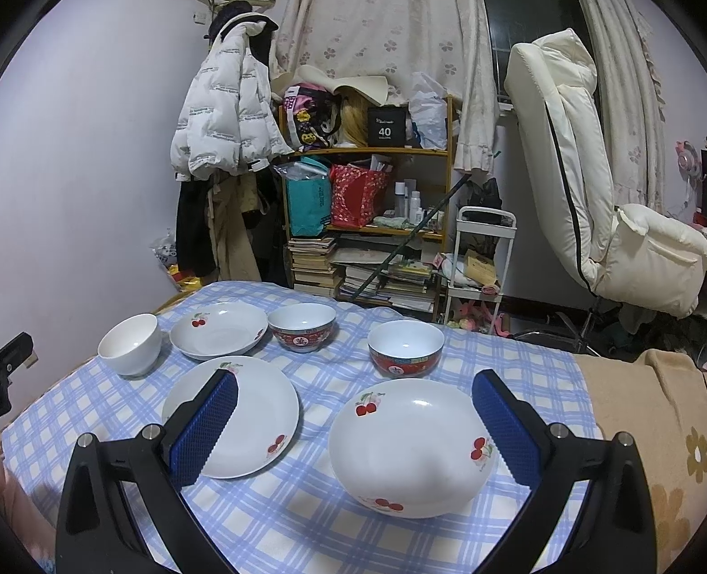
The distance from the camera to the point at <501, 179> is 1.058 meters.
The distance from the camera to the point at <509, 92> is 0.727 meters.
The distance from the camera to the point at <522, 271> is 1.203 meters.
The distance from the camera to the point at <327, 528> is 0.193 meters.
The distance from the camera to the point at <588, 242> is 0.518 meters.
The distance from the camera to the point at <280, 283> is 1.358 meters.
